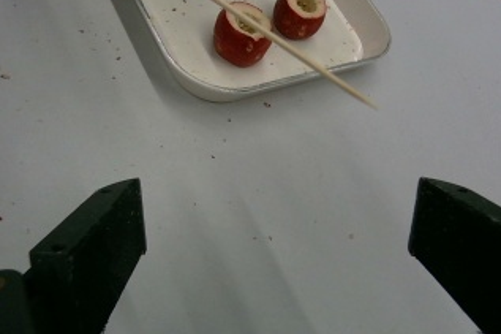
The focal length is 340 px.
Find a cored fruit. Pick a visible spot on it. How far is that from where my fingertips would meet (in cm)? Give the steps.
Where the fingertips would meet: at (273, 192), depth ~ 11.2 cm
Cored fruit: at (301, 7), depth ~ 20.6 cm
Forward = object depth - fingertip depth = 20.6 - 11.2 = 9.4 cm
Right of the fingertips ~ 2.4 cm
Down from the fingertips ~ -10.6 cm
Distance = sqrt(forward**2 + right**2 + down**2) = sqrt(9.4**2 + 2.4**2 + (-10.6)**2) = 14.4 cm
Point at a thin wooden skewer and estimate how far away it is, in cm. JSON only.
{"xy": [277, 41], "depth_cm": 18.5}
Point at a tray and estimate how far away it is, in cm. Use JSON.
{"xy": [351, 38], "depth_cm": 22.8}
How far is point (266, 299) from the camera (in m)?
0.141
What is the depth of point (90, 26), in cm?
16.7
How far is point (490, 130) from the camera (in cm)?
24.4
